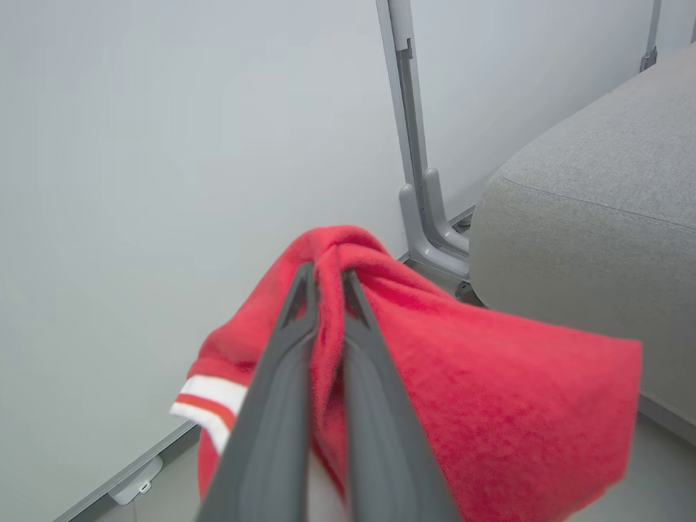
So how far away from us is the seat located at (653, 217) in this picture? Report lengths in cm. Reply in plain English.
The photo places the seat located at (653, 217) at a depth of 35.4 cm.
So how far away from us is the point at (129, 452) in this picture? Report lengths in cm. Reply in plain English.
The photo places the point at (129, 452) at a depth of 56.8 cm.
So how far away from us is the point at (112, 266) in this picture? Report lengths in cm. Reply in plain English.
The photo places the point at (112, 266) at a depth of 45.4 cm.
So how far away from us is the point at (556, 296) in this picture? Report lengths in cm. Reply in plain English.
The photo places the point at (556, 296) at a depth of 46.2 cm.
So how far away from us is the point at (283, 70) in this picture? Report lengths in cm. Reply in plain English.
The photo places the point at (283, 70) at a depth of 49.9 cm.
